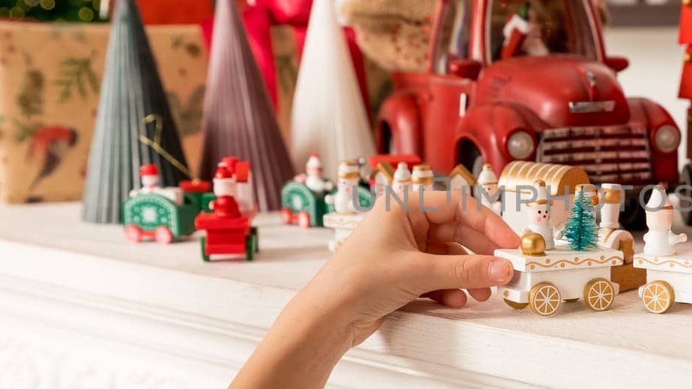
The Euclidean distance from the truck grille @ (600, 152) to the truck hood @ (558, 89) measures 4.4 cm.
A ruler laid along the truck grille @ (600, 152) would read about 6.5 cm.
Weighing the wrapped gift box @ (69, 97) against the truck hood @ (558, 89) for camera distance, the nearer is the truck hood.
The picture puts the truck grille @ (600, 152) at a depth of 84.7 cm.
